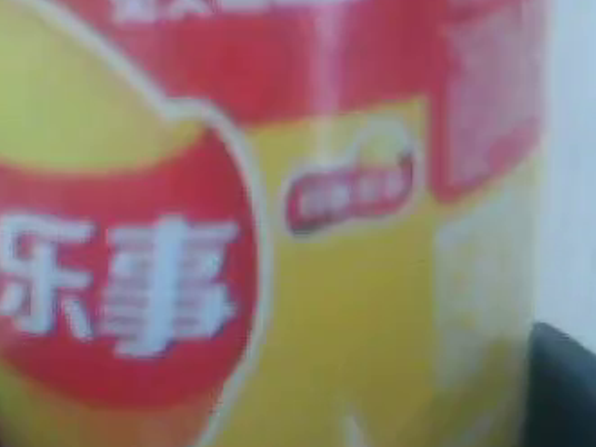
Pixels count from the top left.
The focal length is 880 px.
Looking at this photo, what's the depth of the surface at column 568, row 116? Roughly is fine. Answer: about 16 cm
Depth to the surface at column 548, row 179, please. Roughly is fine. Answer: about 16 cm
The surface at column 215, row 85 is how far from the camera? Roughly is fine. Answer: about 8 cm
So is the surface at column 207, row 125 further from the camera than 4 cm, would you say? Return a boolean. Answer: true
